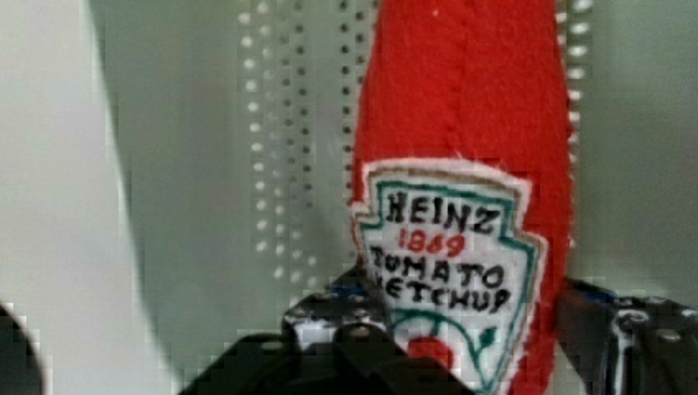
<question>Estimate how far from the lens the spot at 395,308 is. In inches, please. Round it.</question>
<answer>From the lens, the spot at 395,308 is about 6 inches away.</answer>
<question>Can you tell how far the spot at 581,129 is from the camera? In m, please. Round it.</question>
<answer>In this image, the depth of the spot at 581,129 is roughly 0.17 metres.</answer>
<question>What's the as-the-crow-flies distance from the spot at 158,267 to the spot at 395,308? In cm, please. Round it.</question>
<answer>The segment joining the spot at 158,267 and the spot at 395,308 has a length of 10 centimetres.</answer>
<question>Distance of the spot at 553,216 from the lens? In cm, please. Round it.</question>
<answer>Relative to the camera, the spot at 553,216 sits at a depth of 14 centimetres.</answer>
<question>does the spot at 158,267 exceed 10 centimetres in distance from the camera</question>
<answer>yes</answer>
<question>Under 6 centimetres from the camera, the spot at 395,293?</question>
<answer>no</answer>
